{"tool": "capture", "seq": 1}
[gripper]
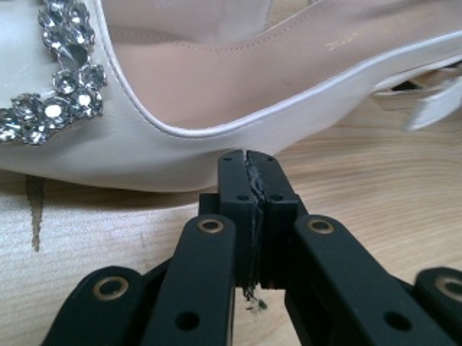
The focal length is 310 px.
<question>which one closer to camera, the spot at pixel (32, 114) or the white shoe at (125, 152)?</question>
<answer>The spot at pixel (32, 114) is closer.</answer>
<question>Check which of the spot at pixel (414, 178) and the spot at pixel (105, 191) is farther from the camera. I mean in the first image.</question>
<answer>The spot at pixel (414, 178) is further away.</answer>
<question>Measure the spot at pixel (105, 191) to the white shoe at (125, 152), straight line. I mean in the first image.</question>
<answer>approx 27 millimetres</answer>
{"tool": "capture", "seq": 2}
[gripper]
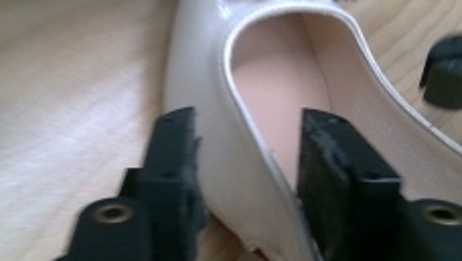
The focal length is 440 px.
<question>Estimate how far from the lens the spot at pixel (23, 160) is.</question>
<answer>134 millimetres, roughly.</answer>
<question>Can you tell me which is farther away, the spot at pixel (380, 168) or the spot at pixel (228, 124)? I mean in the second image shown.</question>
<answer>the spot at pixel (228, 124)</answer>
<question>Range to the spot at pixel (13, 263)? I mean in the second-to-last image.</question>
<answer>Its depth is about 96 millimetres.</answer>
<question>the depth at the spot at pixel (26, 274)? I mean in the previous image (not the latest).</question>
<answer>The camera is 96 millimetres from the spot at pixel (26, 274).</answer>
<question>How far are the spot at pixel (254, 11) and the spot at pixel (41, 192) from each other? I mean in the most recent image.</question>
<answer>approx 90 millimetres</answer>
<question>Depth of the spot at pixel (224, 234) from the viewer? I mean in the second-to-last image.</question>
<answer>It's about 71 millimetres away.</answer>
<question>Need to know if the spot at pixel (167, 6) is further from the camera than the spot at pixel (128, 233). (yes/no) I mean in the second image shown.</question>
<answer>Yes.</answer>
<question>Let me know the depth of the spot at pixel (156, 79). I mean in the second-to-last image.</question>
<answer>I'd estimate 144 millimetres.</answer>
